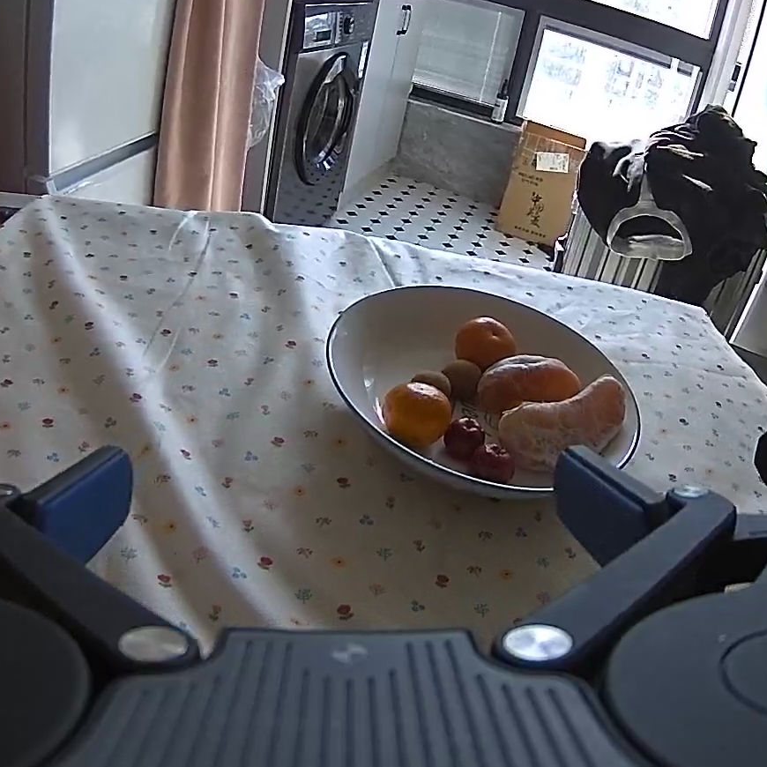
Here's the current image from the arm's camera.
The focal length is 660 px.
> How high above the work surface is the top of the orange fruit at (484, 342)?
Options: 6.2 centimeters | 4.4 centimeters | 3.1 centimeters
4.4 centimeters
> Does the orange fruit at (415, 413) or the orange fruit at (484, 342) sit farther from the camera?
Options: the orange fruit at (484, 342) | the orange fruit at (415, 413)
the orange fruit at (484, 342)
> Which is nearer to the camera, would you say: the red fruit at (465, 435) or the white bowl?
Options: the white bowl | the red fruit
the red fruit
